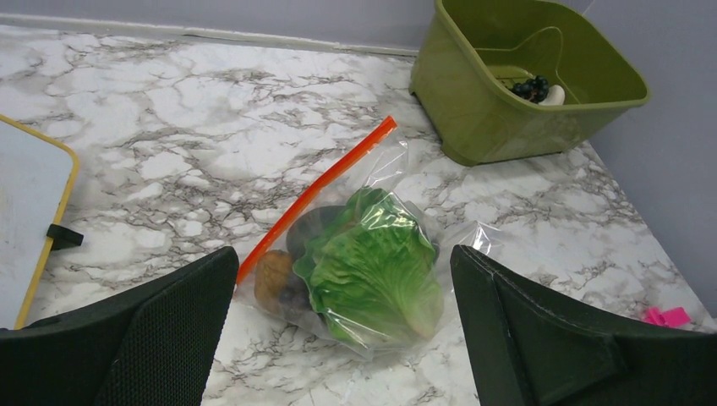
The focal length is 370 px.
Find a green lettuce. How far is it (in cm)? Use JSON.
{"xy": [364, 266], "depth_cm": 33.3}
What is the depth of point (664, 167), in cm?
71.6
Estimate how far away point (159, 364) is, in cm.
8.9
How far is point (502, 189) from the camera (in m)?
0.641
